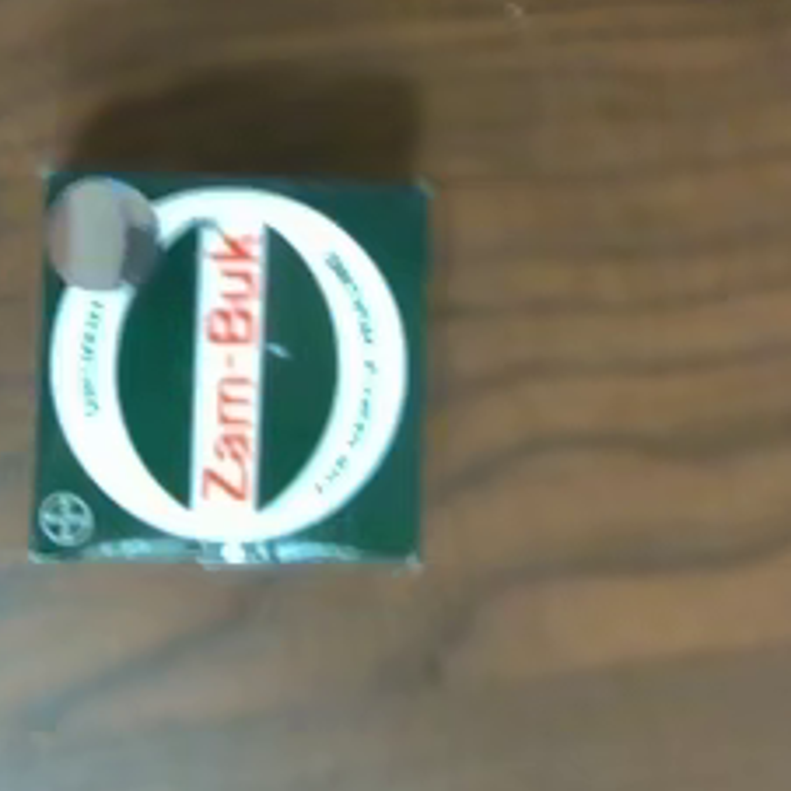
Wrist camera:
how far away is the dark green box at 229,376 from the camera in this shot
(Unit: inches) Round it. Depth: 7 inches.
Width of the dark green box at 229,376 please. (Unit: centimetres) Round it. About 6 centimetres, judging by the image.
